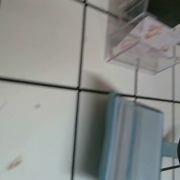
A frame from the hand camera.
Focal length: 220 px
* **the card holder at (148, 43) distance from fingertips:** 8.6 inches
